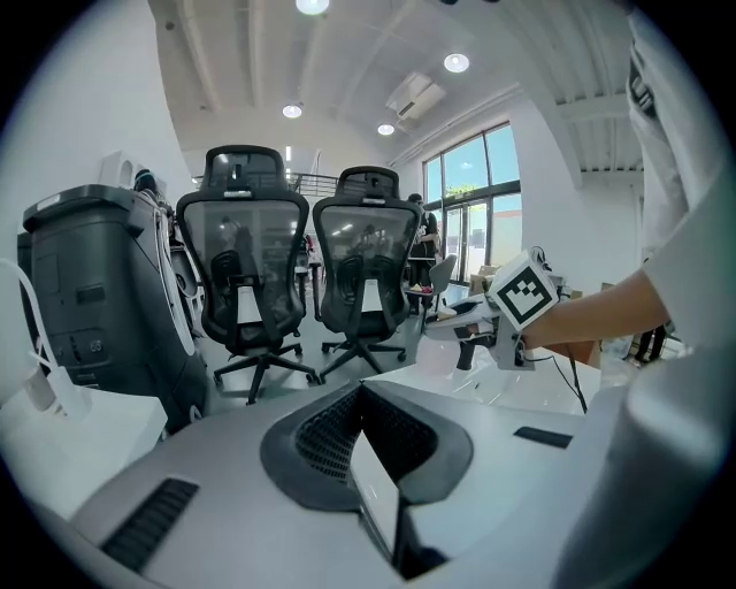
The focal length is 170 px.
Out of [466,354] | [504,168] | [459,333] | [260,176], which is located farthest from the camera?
[504,168]

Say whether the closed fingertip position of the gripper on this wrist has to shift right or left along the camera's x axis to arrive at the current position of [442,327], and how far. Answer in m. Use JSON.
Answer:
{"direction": "right", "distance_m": 0.109}

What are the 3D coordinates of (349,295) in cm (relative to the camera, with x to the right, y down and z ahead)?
(-7.9, 0.2, 88.9)

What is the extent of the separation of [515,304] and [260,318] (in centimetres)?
80.4

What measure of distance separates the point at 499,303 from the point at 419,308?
213.8cm

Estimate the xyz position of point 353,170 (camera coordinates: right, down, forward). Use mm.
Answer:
(-47, -549, 669)

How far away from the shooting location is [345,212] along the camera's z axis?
28.19 inches

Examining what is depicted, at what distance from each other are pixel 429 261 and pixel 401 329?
967 mm

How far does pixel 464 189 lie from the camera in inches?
154.80

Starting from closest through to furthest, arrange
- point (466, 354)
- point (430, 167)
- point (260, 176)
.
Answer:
point (466, 354), point (260, 176), point (430, 167)

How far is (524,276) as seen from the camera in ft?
0.515

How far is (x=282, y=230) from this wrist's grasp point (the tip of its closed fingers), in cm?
68.9

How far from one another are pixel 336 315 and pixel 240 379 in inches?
30.94

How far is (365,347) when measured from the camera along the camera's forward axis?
1.098 metres

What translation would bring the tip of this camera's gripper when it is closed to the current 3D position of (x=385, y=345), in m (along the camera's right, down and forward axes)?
(0.150, 0.323, 1.133)

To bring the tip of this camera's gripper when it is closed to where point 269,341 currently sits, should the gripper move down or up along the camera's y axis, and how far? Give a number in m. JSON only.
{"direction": "down", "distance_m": 0.154}

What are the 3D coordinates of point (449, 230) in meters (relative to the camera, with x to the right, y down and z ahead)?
(2.525, -1.916, 4.694)

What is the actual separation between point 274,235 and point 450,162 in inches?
229.60

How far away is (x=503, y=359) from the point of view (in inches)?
7.98

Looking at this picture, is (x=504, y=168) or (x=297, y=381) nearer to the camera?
(x=297, y=381)

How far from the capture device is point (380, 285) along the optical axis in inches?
32.70

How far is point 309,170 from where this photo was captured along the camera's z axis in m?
4.679

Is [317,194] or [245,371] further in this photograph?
[317,194]

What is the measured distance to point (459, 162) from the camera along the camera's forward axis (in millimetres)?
3844

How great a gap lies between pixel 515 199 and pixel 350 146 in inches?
198.42

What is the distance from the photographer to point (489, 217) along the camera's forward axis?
3517 millimetres

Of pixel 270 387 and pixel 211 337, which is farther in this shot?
pixel 270 387
